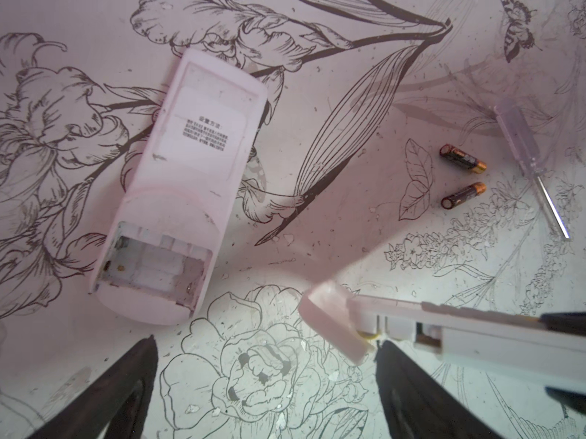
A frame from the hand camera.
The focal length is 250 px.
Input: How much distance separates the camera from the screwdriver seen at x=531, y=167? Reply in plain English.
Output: I'd estimate 0.263 m.
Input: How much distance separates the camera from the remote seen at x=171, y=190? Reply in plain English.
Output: I'd estimate 0.126 m.
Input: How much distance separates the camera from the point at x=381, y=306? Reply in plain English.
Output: I'd estimate 0.107 m.
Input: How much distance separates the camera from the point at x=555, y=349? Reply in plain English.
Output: I'd estimate 0.088 m.
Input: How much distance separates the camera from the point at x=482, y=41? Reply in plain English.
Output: I'd estimate 0.268 m.
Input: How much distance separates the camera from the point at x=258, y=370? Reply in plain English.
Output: I'd estimate 0.154 m.
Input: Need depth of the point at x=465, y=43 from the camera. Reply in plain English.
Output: About 0.258 m.
